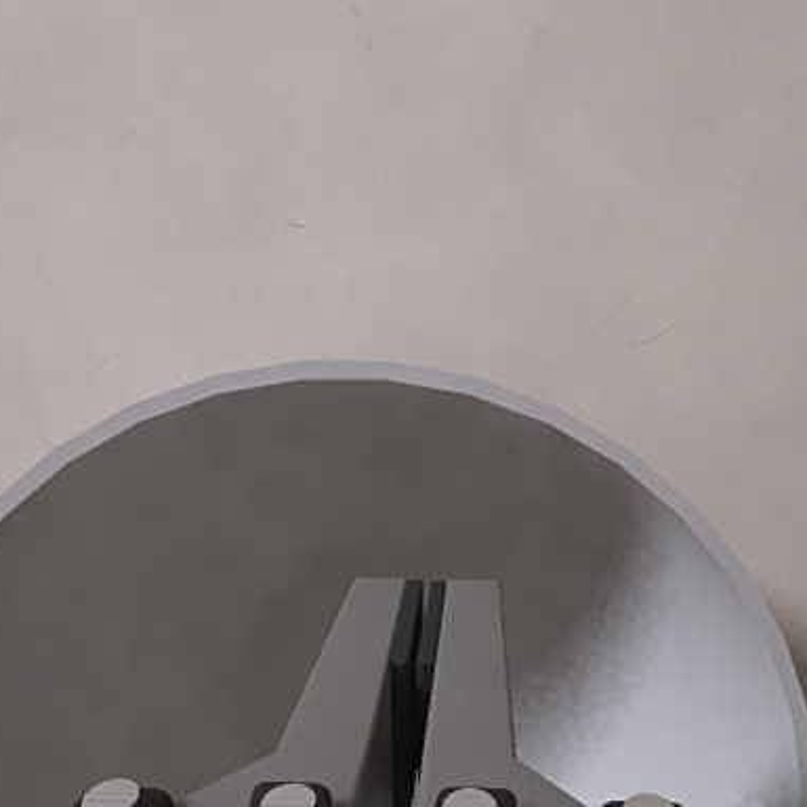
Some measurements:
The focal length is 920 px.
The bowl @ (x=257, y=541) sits 0.206 metres from the camera.
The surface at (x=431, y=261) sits 0.207 metres from the camera.
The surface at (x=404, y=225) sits 0.206 metres from the camera.
